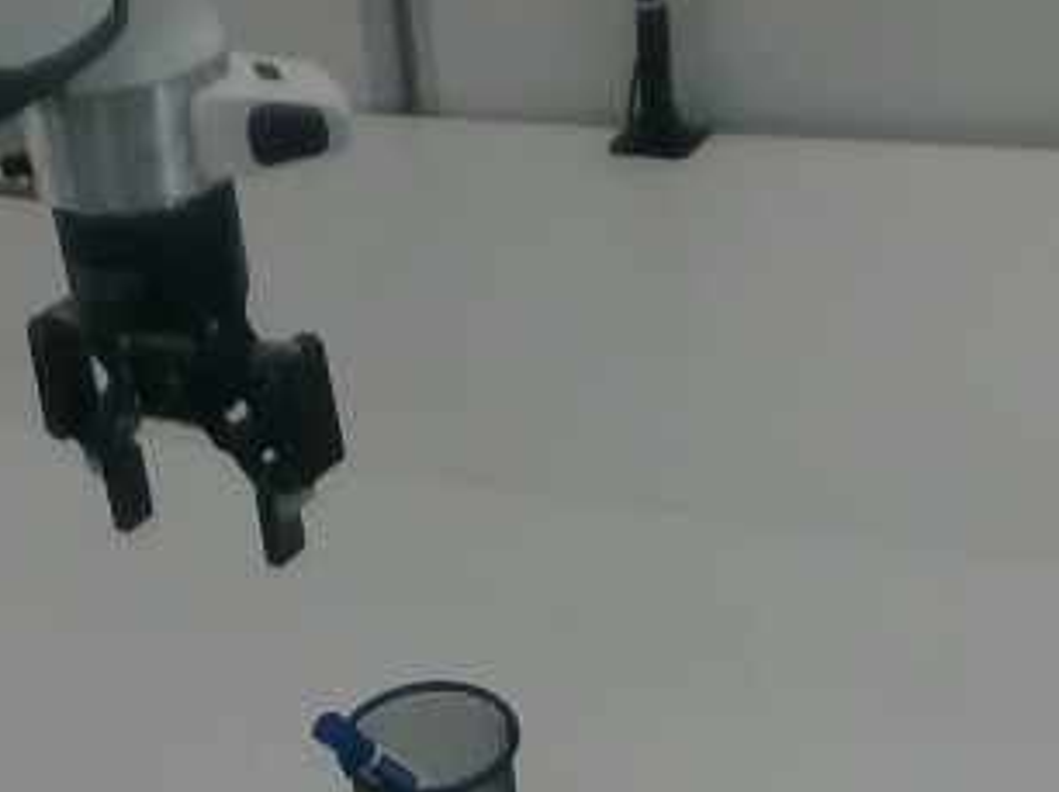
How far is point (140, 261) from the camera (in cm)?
83.0
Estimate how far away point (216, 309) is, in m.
0.850
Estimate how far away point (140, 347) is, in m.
0.883
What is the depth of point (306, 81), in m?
0.827
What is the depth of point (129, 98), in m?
0.790
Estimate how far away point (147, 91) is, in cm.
79.1
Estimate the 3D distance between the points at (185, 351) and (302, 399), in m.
0.056
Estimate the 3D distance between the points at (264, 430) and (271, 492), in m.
0.027
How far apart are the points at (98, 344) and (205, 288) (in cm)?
7.5
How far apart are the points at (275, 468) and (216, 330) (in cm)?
6.4
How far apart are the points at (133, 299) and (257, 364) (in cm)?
5.8
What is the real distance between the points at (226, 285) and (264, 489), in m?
0.088
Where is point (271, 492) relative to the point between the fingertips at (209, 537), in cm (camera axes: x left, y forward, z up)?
-3.0, -4.7, 1.8
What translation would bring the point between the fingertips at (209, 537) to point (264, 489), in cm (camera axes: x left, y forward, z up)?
-2.7, -5.3, 1.9
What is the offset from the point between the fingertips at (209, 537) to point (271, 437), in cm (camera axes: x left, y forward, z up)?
-2.9, -4.2, 4.2
